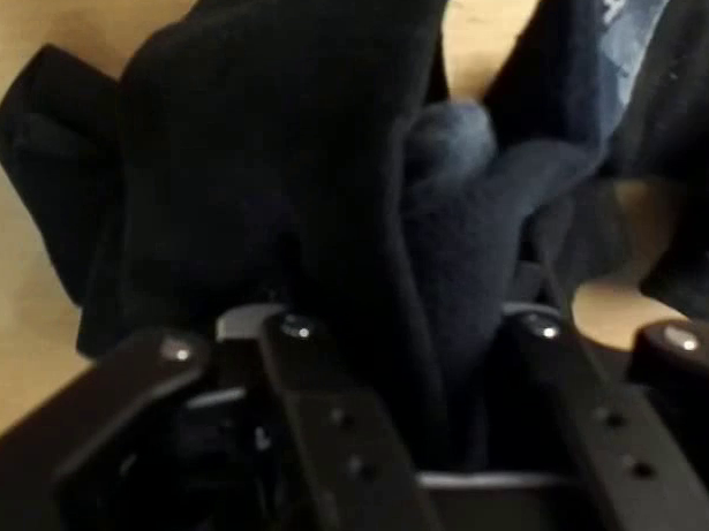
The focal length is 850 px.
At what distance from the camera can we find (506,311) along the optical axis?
0.462 feet

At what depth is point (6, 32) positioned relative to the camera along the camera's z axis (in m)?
0.291

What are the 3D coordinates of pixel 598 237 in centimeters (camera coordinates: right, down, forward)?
(8.9, -1.1, 33.5)

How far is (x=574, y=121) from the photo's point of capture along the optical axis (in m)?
0.134

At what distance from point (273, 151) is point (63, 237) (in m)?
0.195

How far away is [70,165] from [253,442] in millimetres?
202

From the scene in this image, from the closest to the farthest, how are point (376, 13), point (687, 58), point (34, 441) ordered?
point (34, 441), point (376, 13), point (687, 58)

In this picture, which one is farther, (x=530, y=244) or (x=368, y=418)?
(x=530, y=244)

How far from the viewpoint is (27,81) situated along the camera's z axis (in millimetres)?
289

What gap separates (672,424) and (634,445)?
0.028m

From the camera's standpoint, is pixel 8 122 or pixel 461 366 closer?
pixel 461 366

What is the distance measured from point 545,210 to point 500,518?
0.195ft

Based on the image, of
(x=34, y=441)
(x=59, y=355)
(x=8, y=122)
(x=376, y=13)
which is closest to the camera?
(x=34, y=441)

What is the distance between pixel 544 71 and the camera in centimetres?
13.3

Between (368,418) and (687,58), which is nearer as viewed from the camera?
(368,418)

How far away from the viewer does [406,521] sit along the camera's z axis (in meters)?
0.083

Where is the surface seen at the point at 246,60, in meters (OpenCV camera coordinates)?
(-0.018, -0.035, 0.140)

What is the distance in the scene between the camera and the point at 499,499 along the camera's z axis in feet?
0.328

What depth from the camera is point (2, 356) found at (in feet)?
1.139

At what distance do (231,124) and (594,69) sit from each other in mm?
57

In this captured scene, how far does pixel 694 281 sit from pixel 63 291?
0.799 feet

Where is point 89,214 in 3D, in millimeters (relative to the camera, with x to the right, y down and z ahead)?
(-98, -18, 301)

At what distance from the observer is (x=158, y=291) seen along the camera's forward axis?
5.99 inches
